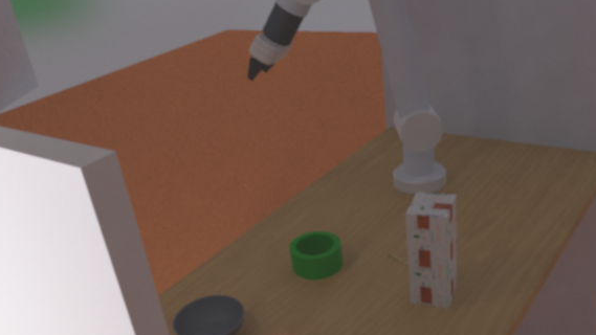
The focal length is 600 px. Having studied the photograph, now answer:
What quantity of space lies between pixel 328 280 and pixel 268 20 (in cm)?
54.3

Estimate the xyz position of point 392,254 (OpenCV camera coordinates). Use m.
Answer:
(0.185, 0.171, 1.162)

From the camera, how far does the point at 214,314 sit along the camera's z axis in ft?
3.435

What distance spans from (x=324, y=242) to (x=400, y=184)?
30.0 centimetres

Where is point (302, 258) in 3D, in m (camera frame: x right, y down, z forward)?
(0.008, 0.171, 1.115)

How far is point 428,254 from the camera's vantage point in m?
0.971

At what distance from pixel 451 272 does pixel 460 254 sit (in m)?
0.144

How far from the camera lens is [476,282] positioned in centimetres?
105.9

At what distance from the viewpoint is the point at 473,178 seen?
4.668 ft

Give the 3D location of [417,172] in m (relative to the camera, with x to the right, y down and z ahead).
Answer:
(0.276, 0.011, 1.385)

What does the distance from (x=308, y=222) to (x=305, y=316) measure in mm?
333

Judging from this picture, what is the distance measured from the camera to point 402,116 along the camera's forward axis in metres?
1.344

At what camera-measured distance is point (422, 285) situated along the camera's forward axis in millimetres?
1001

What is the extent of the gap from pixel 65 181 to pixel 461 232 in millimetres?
1040

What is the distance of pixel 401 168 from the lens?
1.446 metres

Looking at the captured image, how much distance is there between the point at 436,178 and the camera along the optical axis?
4.507 ft

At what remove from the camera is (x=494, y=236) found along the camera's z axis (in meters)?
1.186

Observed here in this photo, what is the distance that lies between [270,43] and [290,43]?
0.178 ft
